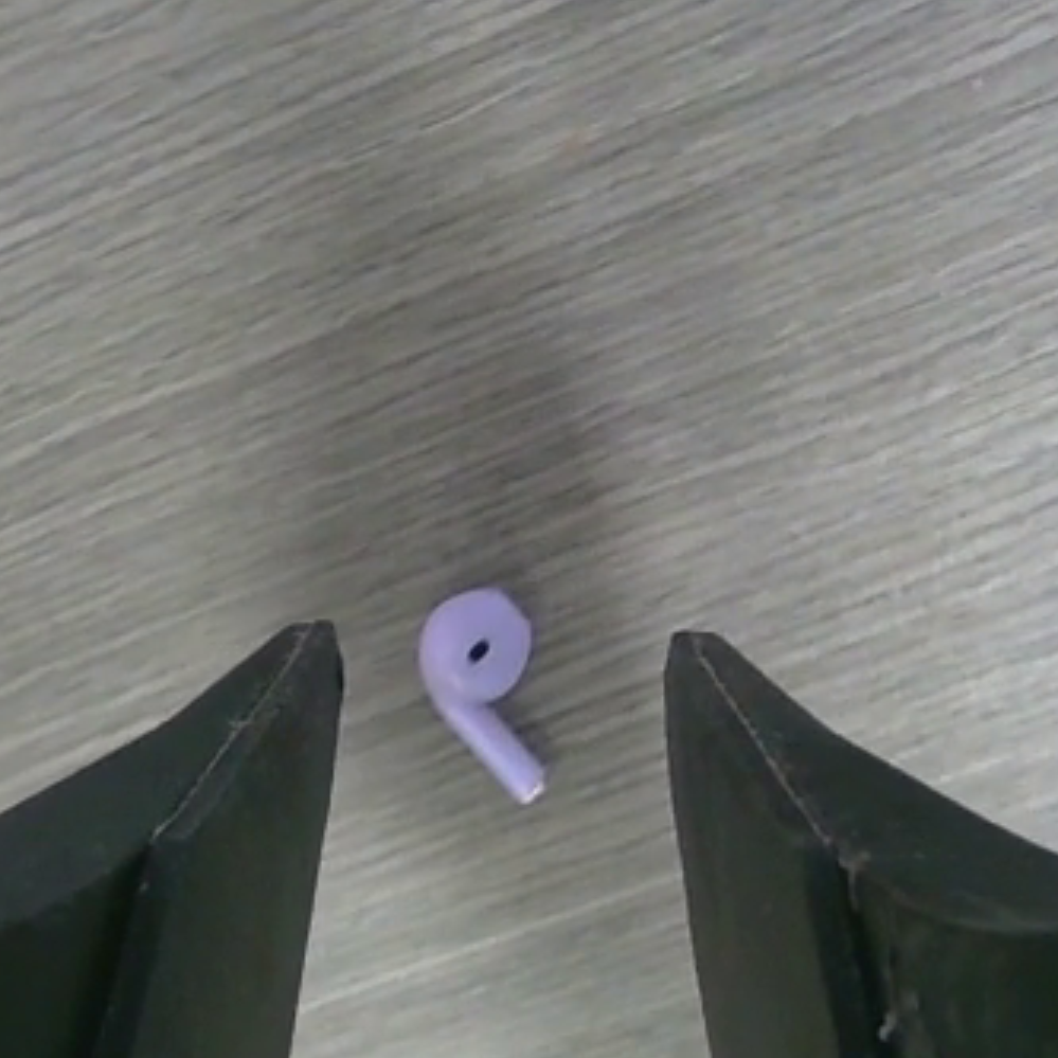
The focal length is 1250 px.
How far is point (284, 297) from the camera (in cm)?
18.0
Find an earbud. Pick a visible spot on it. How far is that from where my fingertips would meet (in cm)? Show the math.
Where the fingertips would meet: pixel (498, 656), depth ≈ 14.9 cm
Earbud: pixel (474, 637), depth ≈ 18.1 cm
Forward = object depth - fingertip depth = 18.1 - 14.9 = 3.2 cm
Right of the fingertips ≈ -0.4 cm
Down from the fingertips ≈ 0.1 cm
Straight-line distance = √(forward² + right² + down²) = √(3.2² + (-0.4)² + 0.1²) = 3.2 cm
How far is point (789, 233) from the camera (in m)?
0.176
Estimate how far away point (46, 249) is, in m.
0.180
